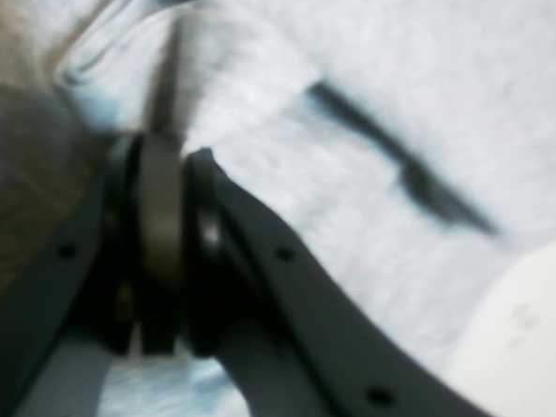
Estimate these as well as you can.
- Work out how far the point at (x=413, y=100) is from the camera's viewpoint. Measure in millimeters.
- 122 millimeters.
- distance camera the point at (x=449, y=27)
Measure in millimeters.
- 122 millimeters.
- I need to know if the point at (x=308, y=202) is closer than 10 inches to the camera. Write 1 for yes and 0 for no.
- 1
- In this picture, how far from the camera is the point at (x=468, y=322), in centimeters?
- 18.0 centimeters.
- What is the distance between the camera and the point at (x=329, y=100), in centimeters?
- 12.7 centimeters.
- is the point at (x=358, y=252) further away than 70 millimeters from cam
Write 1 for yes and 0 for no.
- 1
